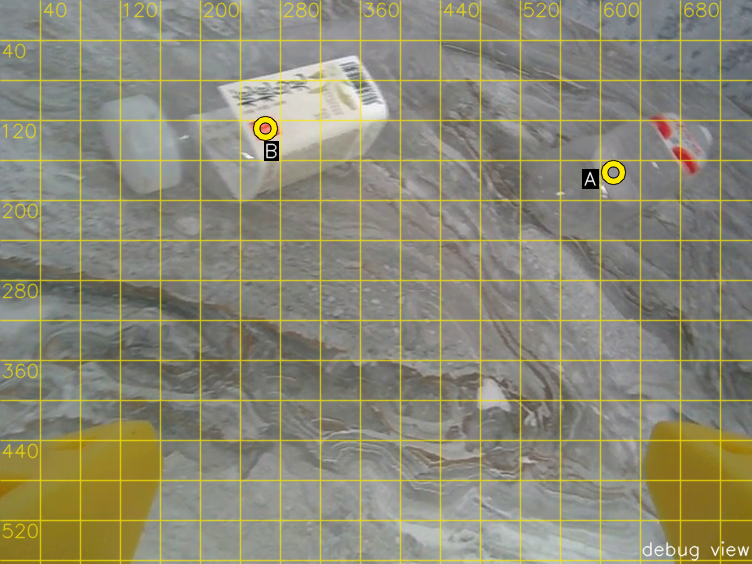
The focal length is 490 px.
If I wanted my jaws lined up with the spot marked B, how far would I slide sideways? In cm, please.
left: 6.0
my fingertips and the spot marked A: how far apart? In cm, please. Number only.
26.6
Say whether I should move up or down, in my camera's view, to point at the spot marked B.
up
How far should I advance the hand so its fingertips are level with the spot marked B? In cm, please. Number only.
15.3
